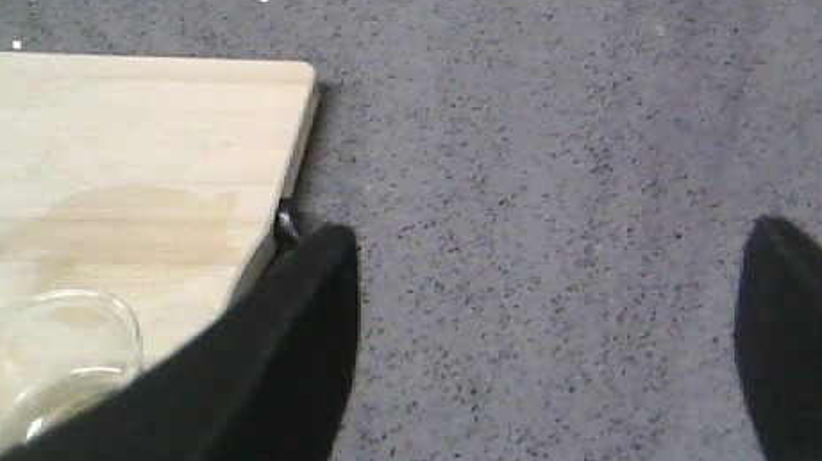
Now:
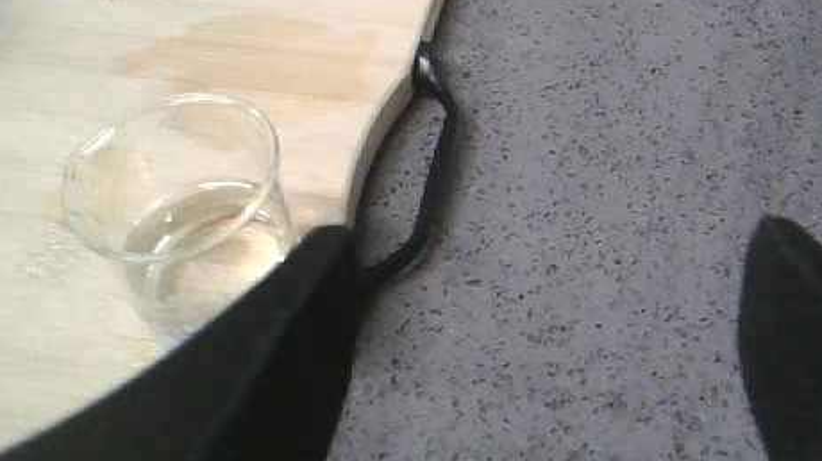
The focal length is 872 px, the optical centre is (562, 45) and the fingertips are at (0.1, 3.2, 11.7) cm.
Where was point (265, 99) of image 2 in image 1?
[130, 271]
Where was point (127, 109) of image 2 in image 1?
out of view
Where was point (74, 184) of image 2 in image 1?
out of view
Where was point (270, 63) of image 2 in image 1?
[134, 234]
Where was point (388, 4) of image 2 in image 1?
[249, 164]
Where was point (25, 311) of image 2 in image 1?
out of view
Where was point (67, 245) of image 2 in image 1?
out of view
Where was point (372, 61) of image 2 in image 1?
[234, 223]
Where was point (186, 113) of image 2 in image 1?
[51, 307]
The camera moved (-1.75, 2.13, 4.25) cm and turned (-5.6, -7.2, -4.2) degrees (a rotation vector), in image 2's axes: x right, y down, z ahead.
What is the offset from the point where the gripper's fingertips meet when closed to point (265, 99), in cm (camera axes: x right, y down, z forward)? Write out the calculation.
In image 1: (130, 271)
Lens distortion: small
Corrected for the turn = (130, 271) rotated by (5.6, 7.2, 4.2) degrees = (254, 147)
Disparity in y = 147 - 99 = 48 px
Pixels from centre = 147 - 45 = 102 px
Depth = (focal length * move down - pixels from centre * move ahead) / disparity = (872 * 2.13 - 102 * 4.25) / 48 = (1857.36 - 433.5) / 48 = 1423.86 / 48 = 29.7 cm
Right of the camera = (x - centre x) * depth / focal length = (265 - 562) * 29.7 / 872 = -10.1 cm
Down from the camera = (y - centre y) * depth / focal length = (99 - 45) * 29.7 / 872 = 1.8 cm
Offset = (right, down, depth) - fingertips = (-10.1, 1.8, 29.7) - (0.1, 3.2, 11.7) = (-10.2, -1.4, 18.0) cm
Between the fingers? no
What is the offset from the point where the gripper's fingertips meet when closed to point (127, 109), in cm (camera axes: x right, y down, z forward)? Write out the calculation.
In image 1: out of view, so can't triangulate
Depth ~ 30.1 cm
Right of the camera ~ -14.8 cm
Down from the camera ~ 2.2 cm
Offset = (right, down, depth) - fingertips = (-14.8, 2.2, 30.1) - (0.1, 3.2, 11.7) = (-14.9, -1.0, 18.4) cm
Between the fingers? no
